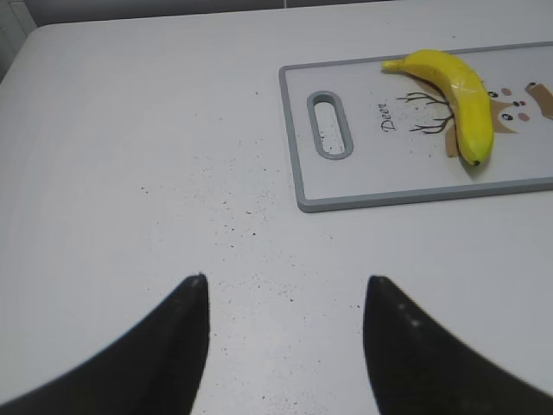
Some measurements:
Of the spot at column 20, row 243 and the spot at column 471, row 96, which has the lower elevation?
spot at column 20, row 243

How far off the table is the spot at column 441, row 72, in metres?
0.035

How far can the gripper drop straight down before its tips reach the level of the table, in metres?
0.219

